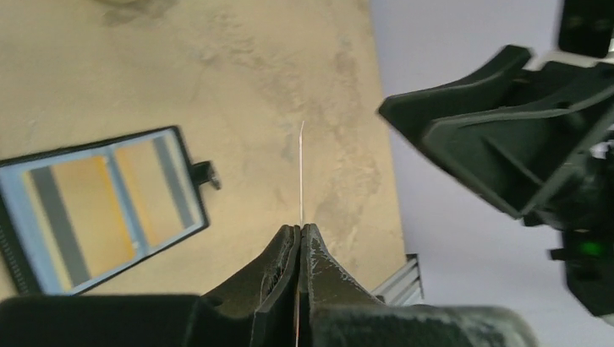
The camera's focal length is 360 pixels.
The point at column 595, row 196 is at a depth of 24.7 centimeters.
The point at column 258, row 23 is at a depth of 46.5 centimeters.
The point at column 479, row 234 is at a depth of 70.1 centimeters.
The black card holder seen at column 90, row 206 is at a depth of 27.0 centimeters.
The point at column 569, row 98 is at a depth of 19.1 centimeters.
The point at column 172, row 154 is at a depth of 33.1 centimeters.
